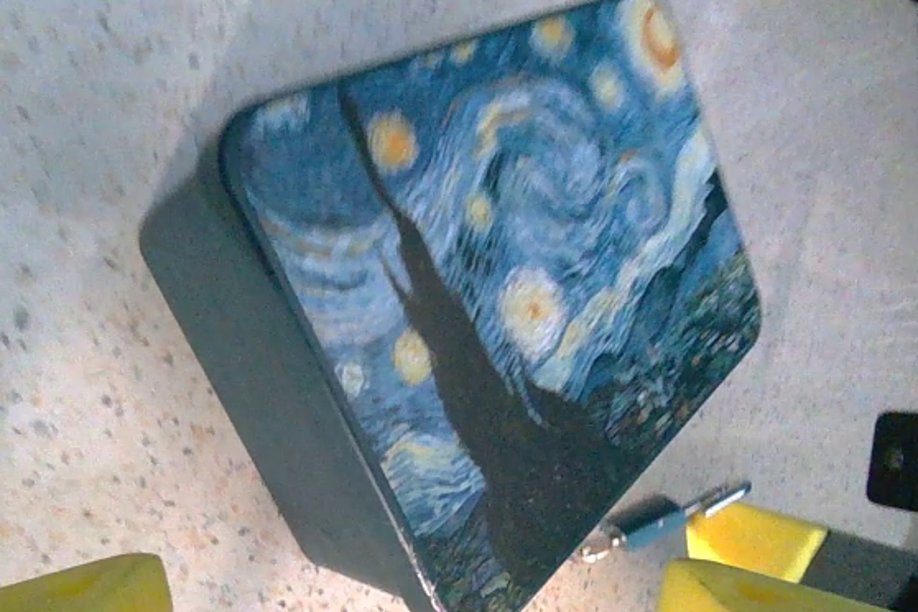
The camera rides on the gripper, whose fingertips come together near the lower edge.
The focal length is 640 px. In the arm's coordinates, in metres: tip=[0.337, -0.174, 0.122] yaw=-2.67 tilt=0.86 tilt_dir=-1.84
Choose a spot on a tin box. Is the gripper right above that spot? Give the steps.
Tin box: pixel (502, 290)
Going straight down, the gripper lands at: (175, 512)
Error right in the image ≈ 0.053 m
Error up in the image ≈ 0.057 m
Image right, in the arm's axes = (cos(yaw), sin(yaw)) = (cos(-2.67), sin(-2.67)) = (-0.891, -0.454)
Image up, in the arm's axes = (-sin(yaw), cos(yaw)) = (0.454, -0.891)
Move = error right × image right + error up × image up = 0.053 × (-0.891, -0.454) + 0.057 × (0.454, -0.891) = (-0.021, -0.075) m
Goal = tip + move = (0.337, -0.174) + (-0.021, -0.075) = (0.316, -0.249) m
Length of the move = √((-0.021)² + (-0.075)²) = 0.078 m
Lined up (within 0.02 m)? 0.078 ≥ 0.02, so no
